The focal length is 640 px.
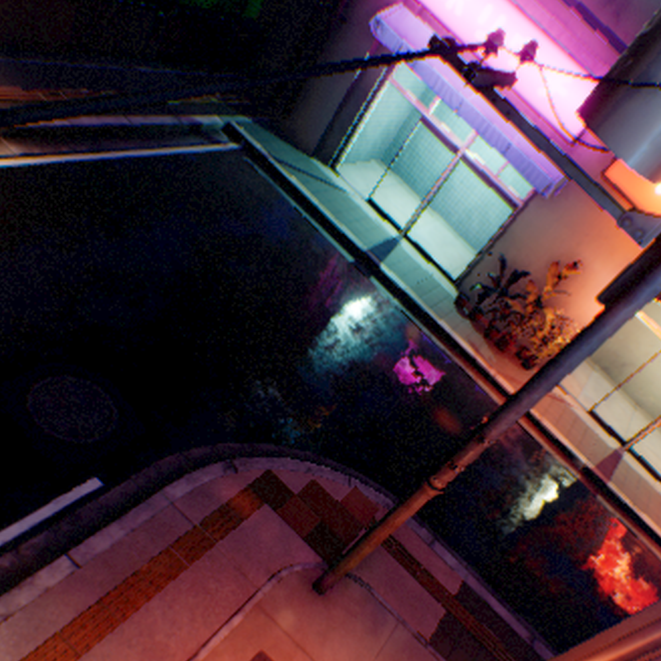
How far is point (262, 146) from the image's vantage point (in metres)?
16.0

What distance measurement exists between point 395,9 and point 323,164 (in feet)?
12.0

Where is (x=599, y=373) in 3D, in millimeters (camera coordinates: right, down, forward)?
(7491, 1280, 17666)

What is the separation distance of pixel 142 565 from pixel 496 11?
41.6 feet

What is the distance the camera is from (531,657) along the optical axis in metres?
8.52

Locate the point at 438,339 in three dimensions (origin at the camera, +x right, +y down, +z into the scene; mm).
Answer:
(2412, 294, 14389)

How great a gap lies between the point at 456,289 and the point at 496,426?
10767 mm

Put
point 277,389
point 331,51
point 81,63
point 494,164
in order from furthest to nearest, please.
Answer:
point 494,164
point 331,51
point 81,63
point 277,389

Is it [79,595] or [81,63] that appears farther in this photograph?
[81,63]

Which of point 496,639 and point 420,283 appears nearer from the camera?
point 496,639

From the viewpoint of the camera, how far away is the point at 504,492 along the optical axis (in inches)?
455

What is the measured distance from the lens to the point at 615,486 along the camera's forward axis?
13.6m

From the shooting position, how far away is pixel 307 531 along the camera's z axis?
26.8 ft

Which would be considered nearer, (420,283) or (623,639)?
(623,639)

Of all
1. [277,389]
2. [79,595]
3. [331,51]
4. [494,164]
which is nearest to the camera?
[79,595]

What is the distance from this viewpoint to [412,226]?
16.6 metres

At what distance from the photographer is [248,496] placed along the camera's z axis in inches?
318

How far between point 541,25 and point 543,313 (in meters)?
5.77

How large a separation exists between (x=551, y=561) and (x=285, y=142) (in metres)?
11.6

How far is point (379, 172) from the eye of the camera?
750 inches

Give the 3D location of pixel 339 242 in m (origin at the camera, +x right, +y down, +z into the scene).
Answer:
(0.24, -1.81, 15.09)

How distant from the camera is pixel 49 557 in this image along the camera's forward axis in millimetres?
6429

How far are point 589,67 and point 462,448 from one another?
10816mm
